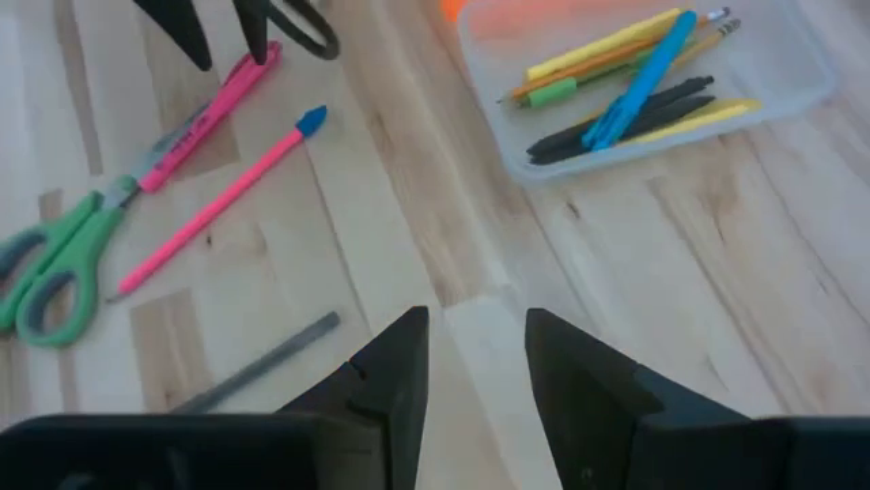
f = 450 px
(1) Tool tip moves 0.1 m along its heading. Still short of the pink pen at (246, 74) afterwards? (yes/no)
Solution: yes
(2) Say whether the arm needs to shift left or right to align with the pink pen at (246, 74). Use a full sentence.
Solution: To bring the tool in line with the pink pen at (246, 74), nudge it left.
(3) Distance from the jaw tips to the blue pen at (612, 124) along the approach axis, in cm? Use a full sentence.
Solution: For the fingertips to be even with the blue pen at (612, 124), the arm must advance 18.7 cm.
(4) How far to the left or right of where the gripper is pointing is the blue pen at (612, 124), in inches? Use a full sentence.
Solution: Relative to the jaws, the side-to-side position of the blue pen at (612, 124) is 3.8 in to the right.
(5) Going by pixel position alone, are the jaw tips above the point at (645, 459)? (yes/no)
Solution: Yes.
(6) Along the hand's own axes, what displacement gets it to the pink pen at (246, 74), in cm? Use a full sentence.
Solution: Using the gripper's own axes, the move from the fingertips to the pink pen at (246, 74) is 14.7 cm to the left, 6.2 cm up and 24.2 cm forward.
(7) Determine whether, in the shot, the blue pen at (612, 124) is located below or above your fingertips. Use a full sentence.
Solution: The blue pen at (612, 124) appears above the fingertips in the shot.
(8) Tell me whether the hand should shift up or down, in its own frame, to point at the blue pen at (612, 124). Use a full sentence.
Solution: For pointing at the blue pen at (612, 124), the required vertical shift in the gripper's frame is up.
